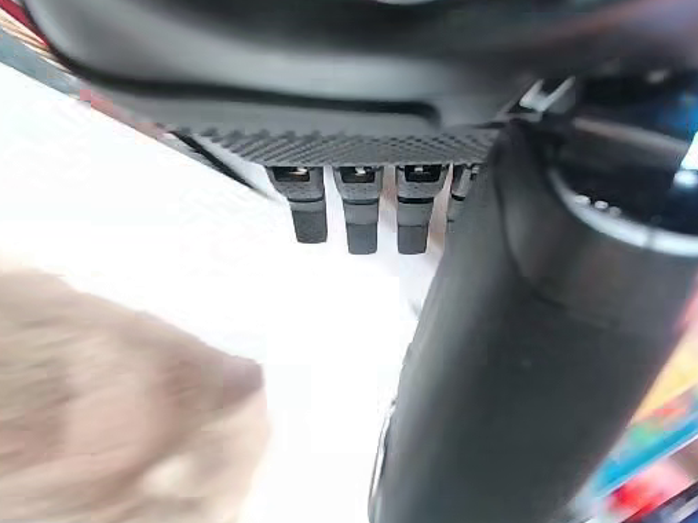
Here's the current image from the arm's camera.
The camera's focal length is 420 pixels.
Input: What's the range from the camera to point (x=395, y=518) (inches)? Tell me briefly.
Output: The depth of point (x=395, y=518) is 3.4in.
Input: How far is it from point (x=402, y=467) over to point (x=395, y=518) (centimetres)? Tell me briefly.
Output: The distance separating point (x=402, y=467) and point (x=395, y=518) is roughly 1.5cm.
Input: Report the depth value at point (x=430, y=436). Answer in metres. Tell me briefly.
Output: In this image, the depth of point (x=430, y=436) is roughly 0.073m.
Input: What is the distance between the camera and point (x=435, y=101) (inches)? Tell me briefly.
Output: Point (x=435, y=101) lies at roughly 2.1in from the camera.
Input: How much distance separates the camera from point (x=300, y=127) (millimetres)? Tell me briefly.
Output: The camera is separated from point (x=300, y=127) by 65mm.
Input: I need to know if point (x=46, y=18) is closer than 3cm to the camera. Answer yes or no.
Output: no
